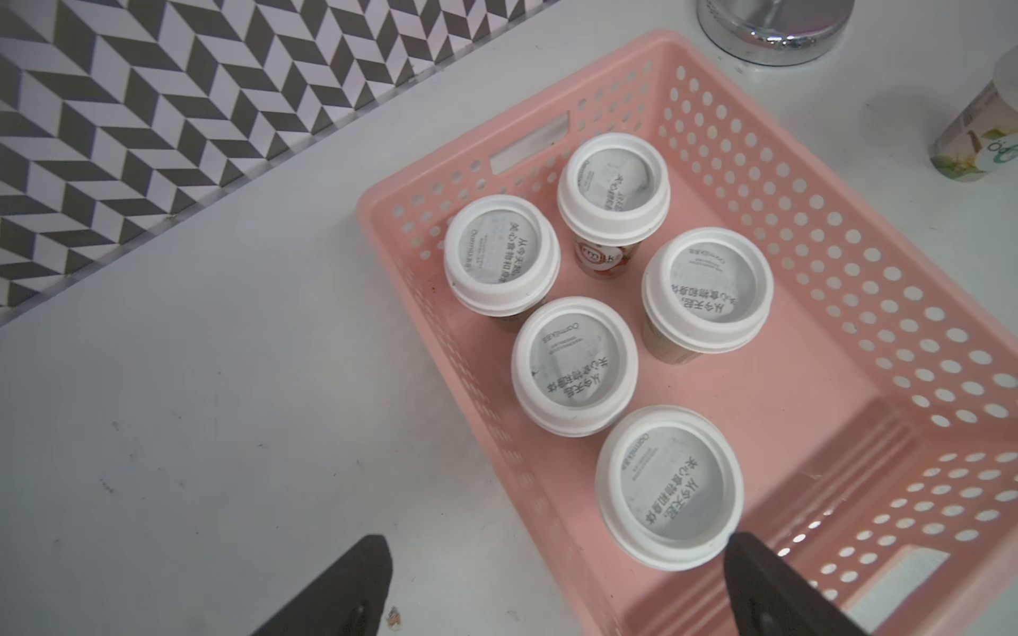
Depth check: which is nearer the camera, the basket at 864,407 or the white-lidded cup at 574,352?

white-lidded cup

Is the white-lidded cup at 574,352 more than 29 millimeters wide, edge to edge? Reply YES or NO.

YES

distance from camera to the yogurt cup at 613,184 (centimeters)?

23.6

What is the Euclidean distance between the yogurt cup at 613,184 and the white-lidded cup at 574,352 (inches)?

4.4

